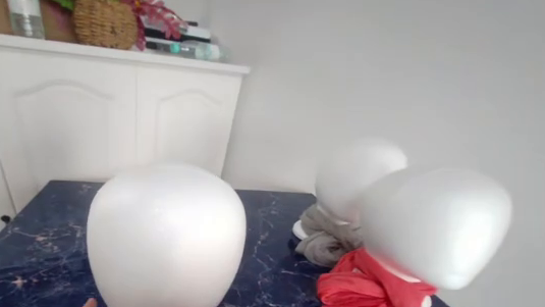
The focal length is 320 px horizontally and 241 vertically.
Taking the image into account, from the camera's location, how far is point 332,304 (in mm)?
452

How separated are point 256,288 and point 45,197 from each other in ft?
2.00

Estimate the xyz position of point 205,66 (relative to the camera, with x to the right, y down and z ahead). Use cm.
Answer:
(-20.0, -31.4, 106.7)

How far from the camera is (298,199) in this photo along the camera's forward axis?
1024 mm

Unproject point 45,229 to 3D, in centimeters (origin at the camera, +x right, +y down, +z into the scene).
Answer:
(-44.9, 17.8, 55.0)

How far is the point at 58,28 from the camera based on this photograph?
2.804 feet

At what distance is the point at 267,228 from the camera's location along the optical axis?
2.454ft

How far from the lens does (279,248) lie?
665 millimetres

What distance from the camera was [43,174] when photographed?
0.84 meters

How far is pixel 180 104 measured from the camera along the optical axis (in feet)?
3.60

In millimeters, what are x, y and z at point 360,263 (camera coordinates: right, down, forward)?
(151, 233, 528)

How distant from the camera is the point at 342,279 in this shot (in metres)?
0.47

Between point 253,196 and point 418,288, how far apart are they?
568 millimetres

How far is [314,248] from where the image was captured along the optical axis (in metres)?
0.61
